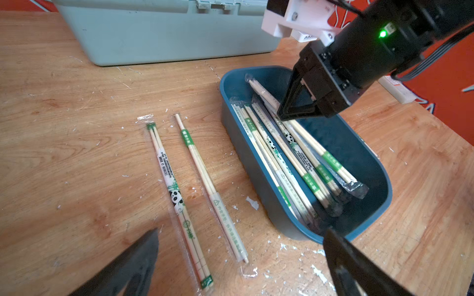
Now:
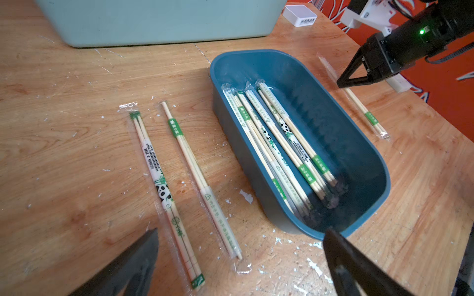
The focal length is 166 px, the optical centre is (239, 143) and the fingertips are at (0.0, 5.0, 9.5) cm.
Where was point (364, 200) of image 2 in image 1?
[367, 208]
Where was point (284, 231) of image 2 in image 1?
[289, 237]
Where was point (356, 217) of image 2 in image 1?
[359, 224]
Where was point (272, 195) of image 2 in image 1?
[277, 201]
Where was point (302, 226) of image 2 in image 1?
[306, 231]
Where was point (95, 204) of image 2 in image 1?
[115, 206]
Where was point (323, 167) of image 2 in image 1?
[327, 177]
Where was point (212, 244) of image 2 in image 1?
[220, 247]
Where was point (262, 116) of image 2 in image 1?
[267, 127]
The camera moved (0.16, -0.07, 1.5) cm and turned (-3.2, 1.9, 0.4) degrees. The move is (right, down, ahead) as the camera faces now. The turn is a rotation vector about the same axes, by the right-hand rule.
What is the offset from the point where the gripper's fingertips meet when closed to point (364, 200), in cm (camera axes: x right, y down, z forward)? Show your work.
In image 1: (367, 208)
Lens distortion: small
Corrected for the turn = (367, 208) rotated by (3.2, -1.9, -0.4) degrees = (356, 195)
Disparity in x = 356 − 364 = -8 px, too small to triangulate
Estimated depth ≈ 19.0 cm
Right of the camera ≈ 14.4 cm
Down from the camera ≈ 6.1 cm
Offset = (right, down, depth) − fingertips = (14.4, 6.1, 19.0) − (0.0, 5.0, 9.5) = (14.4, 1.1, 9.5) cm
Would closing now pinch that exact spot? no
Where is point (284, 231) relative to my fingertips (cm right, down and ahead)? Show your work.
In image 1: (289, 237)
Lens distortion: small
Corrected for the turn = (289, 237) rotated by (3.2, -1.9, -0.4) degrees = (282, 224)
Disparity in y = 224 − 231 = -7 px, too small to triangulate
Estimated depth ≈ 18.4 cm
Right of the camera ≈ 5.0 cm
Down from the camera ≈ 9.1 cm
Offset = (right, down, depth) − fingertips = (5.0, 9.1, 18.4) − (0.0, 5.0, 9.5) = (5.0, 4.1, 8.9) cm
Would closing now pinch that exact spot? no
